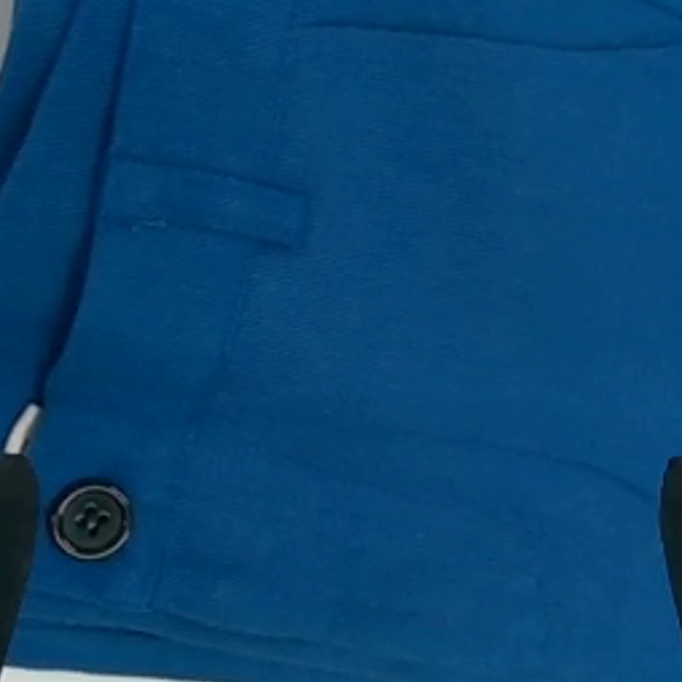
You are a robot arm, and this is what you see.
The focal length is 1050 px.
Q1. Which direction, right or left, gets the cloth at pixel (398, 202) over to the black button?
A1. left

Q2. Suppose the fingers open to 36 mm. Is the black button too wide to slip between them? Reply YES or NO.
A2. NO.

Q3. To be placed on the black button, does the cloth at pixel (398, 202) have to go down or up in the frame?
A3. down

